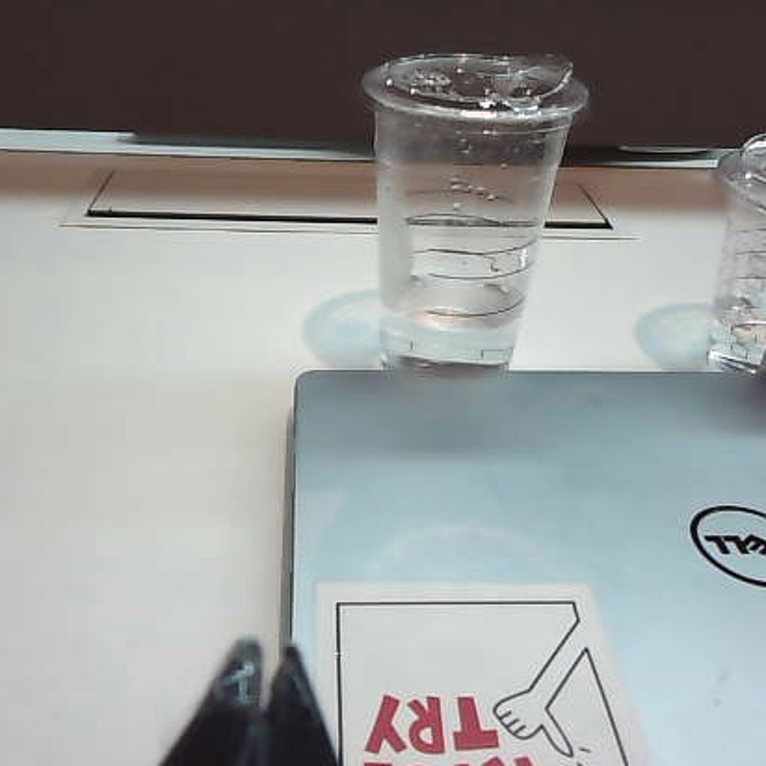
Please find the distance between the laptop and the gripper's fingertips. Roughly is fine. 27 cm
